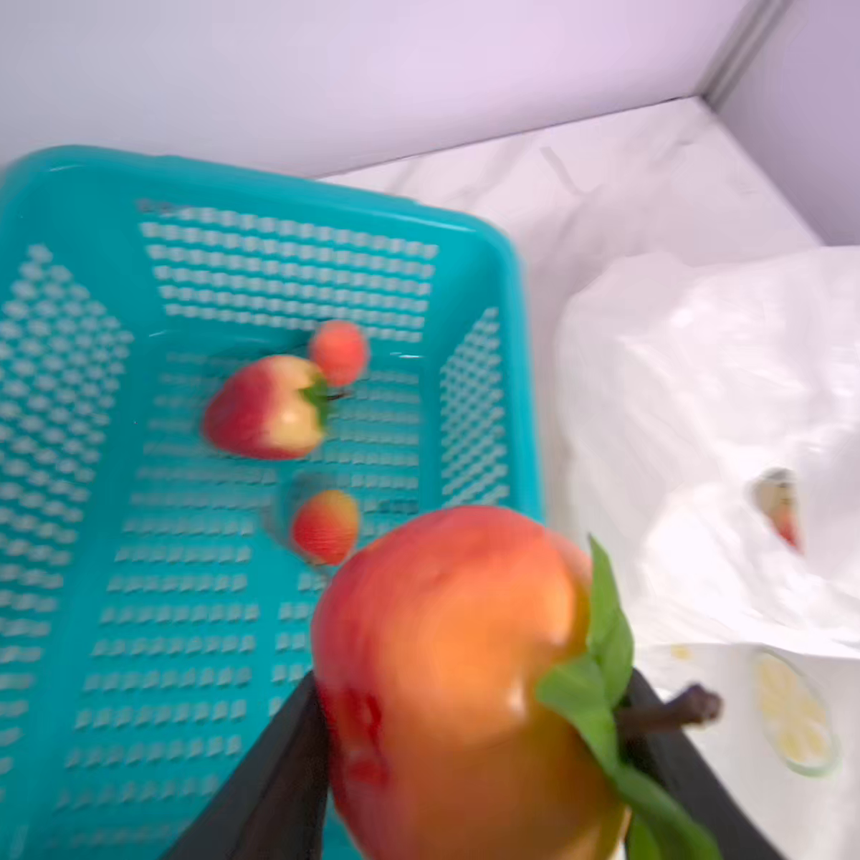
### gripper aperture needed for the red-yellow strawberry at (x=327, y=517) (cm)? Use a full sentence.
In reality, the red-yellow strawberry at (x=327, y=517) is 3.8 centimetres wide.

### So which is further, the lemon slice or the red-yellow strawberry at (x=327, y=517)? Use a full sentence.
Of the pair the lemon slice and the red-yellow strawberry at (x=327, y=517), the one farther out is the lemon slice.

